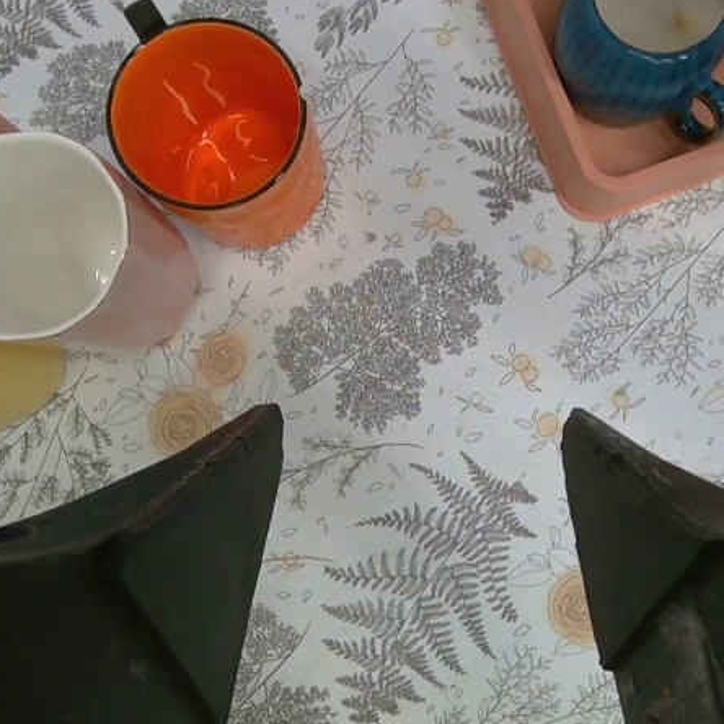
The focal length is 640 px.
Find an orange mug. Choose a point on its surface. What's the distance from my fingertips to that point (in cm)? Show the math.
Where the fingertips would meet: at (418, 421), depth ~ 14.9 cm
Orange mug: at (212, 128), depth ~ 35.0 cm
Forward = object depth - fingertip depth = 35.0 - 14.9 = 20.1 cm
Right of the fingertips ~ -11.6 cm
Down from the fingertips ~ -13.6 cm
Straight-line distance = sqrt(forward**2 + right**2 + down**2) = sqrt(20.1**2 + (-11.6)**2 + (-13.6)**2) = 26.9 cm
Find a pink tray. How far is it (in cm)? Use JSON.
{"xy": [607, 170], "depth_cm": 34.8}
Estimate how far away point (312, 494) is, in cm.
34.3
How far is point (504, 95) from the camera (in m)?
0.369
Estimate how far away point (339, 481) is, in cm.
34.4
